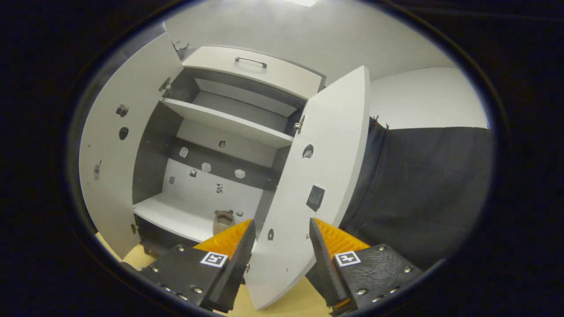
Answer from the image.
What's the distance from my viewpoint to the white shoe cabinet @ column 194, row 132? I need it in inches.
23.0 in.

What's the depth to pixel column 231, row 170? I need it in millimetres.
I'd estimate 641 mm.

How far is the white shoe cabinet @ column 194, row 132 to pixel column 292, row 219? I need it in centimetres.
Best guess: 63.4 cm.

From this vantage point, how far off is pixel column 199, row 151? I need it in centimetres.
Its depth is about 59.6 cm.

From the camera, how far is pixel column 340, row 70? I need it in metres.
It's about 1.846 m away.

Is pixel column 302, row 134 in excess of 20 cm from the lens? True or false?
true

